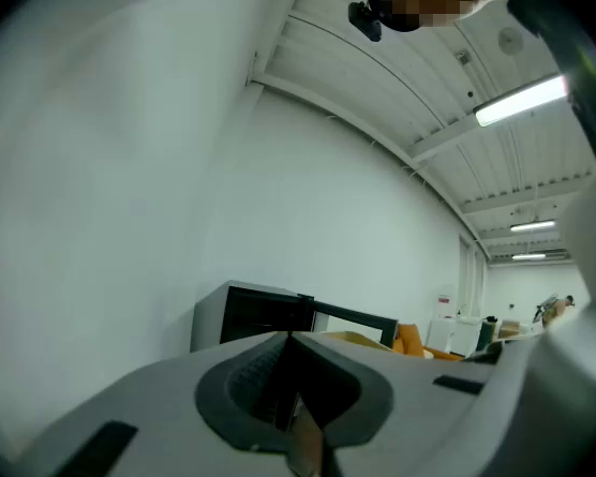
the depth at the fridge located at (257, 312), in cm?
70.6
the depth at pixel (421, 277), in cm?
176.6
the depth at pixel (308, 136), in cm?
133.5
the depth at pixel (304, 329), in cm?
65.3
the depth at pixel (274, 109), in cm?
124.6
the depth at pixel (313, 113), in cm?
142.0
